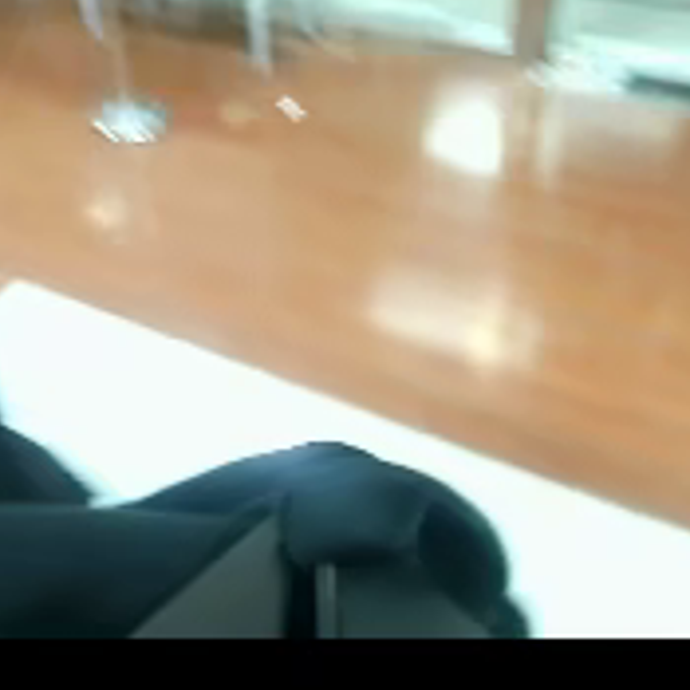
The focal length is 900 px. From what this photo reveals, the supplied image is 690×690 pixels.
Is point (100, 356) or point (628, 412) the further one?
point (628, 412)

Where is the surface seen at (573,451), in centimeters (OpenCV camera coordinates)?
(46.0, 21.5, 184.6)

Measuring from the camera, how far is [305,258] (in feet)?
7.480

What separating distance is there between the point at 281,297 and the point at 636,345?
32.27 inches

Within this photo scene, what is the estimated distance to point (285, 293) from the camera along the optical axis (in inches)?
85.98

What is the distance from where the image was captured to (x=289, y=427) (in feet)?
3.066

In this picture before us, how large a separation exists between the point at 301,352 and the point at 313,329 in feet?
0.263

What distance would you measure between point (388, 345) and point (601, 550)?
126.0cm

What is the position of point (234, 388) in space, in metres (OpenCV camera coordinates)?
(-0.121, 0.047, 0.981)

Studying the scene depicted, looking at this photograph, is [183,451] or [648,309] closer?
[183,451]

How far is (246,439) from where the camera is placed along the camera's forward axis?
926 mm

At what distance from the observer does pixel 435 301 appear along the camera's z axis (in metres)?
2.165

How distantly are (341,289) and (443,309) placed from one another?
25.1cm

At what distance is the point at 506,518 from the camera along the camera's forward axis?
0.848m

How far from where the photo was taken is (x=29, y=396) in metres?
0.984

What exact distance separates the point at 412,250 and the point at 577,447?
70.3cm

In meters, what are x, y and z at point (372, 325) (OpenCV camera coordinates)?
(0.063, -0.046, 2.103)

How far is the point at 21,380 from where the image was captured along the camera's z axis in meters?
1.003

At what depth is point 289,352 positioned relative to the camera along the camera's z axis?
2.041 m

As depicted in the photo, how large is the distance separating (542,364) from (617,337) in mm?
201
